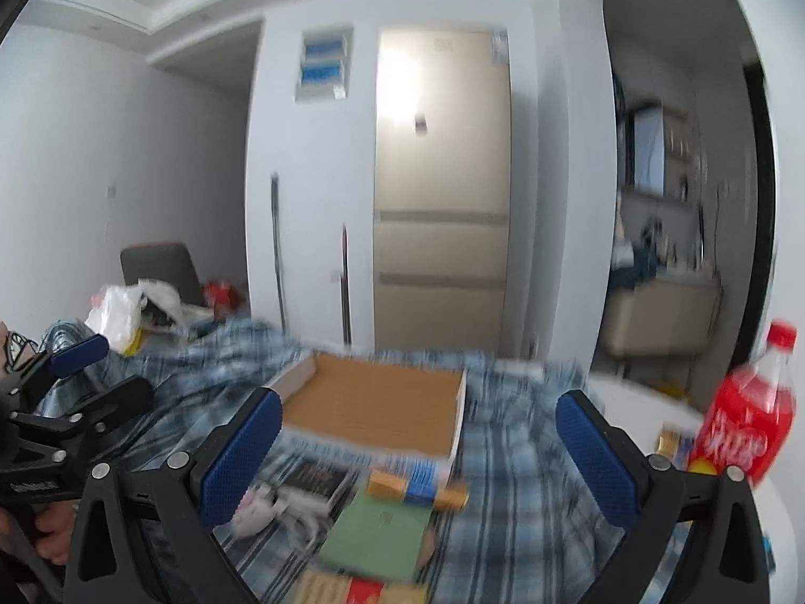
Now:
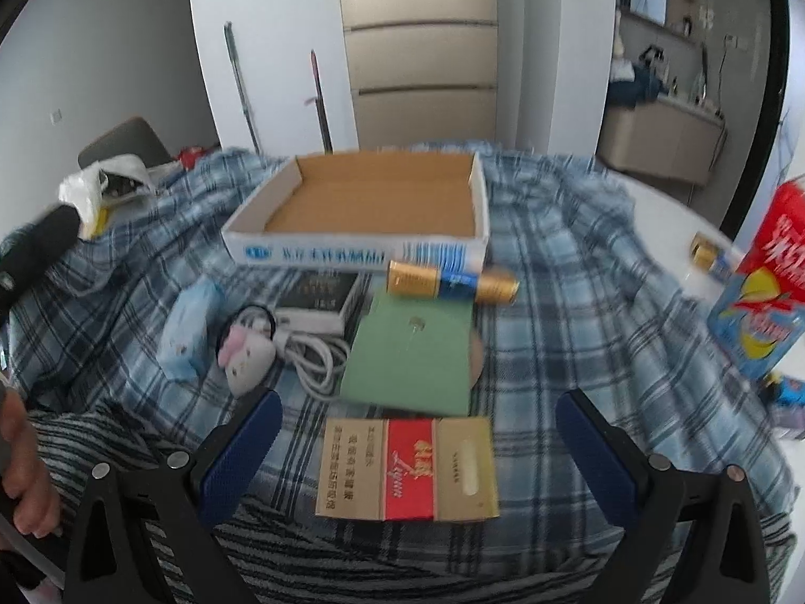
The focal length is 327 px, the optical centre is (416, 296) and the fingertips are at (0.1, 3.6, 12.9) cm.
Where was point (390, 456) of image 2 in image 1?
[348, 601]
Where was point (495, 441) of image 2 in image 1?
out of view
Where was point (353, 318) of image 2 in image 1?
[339, 504]
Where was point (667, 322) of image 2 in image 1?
[598, 524]
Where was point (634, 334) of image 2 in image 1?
[569, 534]
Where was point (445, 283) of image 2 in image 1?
[409, 494]
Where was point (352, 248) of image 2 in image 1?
[347, 449]
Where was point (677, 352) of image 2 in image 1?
[604, 546]
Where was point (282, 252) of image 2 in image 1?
[291, 439]
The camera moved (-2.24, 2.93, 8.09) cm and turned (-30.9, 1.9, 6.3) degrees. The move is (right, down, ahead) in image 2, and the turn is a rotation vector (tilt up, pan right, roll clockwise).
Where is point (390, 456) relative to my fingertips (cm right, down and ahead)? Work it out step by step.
In image 1: (348, 601)
Lens distortion: too large to triangulate
Estimated depth ≈ 16.2 cm
Right of the camera ≈ -1.4 cm
Down from the camera ≈ 8.7 cm
From the fingertips = (right, down, depth) - fingertips = (-1.4, 8.7, 16.2) - (0.1, 3.6, 12.9) = (-1.5, 5.1, 3.3) cm
Between the fingers? no
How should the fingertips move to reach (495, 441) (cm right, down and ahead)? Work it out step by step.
In image 1: out of view, so can't triangulate
Estimated depth ≈ 18.0 cm
Right of the camera ≈ 4.8 cm
Down from the camera ≈ 8.8 cm
From the fingertips = (right, down, depth) - fingertips = (4.8, 8.8, 18.0) - (0.1, 3.6, 12.9) = (4.7, 5.2, 5.1) cm
Between the fingers? no
